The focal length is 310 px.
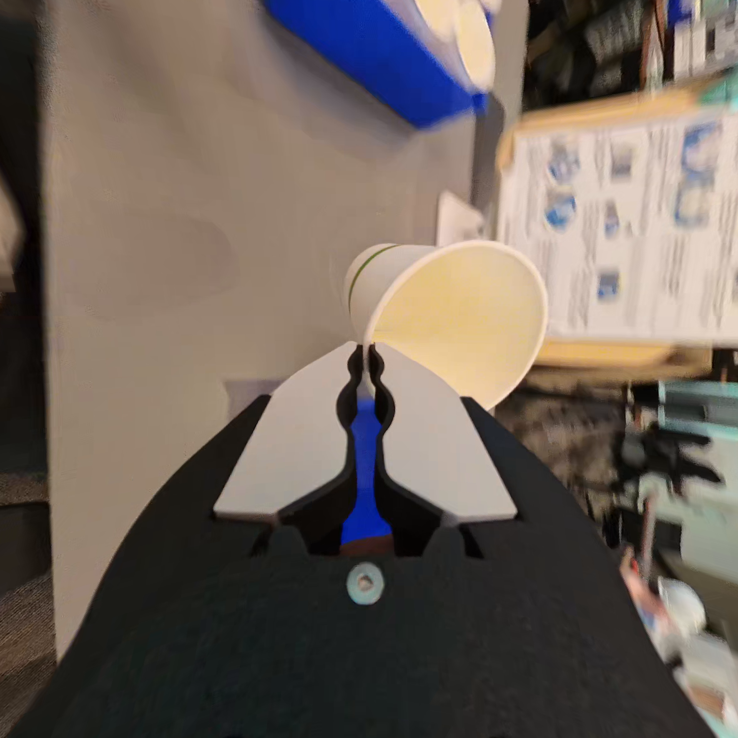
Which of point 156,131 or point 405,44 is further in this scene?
point 405,44

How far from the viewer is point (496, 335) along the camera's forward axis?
0.156 meters

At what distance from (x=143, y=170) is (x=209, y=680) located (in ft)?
1.182

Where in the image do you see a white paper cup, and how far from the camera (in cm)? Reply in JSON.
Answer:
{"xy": [419, 303], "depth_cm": 15.6}

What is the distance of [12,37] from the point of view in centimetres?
25.1

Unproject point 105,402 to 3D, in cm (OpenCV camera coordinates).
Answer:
(-22.7, 2.9, 26.7)

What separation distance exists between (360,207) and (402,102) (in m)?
0.161

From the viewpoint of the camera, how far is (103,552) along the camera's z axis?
0.274 m

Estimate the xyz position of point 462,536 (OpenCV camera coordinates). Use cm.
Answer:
(1.8, 3.3, 6.1)

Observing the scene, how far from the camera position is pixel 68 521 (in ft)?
0.845

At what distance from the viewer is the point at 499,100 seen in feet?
2.126

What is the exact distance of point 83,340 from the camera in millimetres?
254

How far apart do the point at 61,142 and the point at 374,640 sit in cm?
37.0

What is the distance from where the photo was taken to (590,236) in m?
0.417

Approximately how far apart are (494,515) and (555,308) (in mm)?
458

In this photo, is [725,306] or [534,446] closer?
[725,306]

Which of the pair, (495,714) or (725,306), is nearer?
(495,714)

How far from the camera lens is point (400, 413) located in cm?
8.9

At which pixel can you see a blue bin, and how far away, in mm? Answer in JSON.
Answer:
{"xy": [379, 72], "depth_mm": 385}
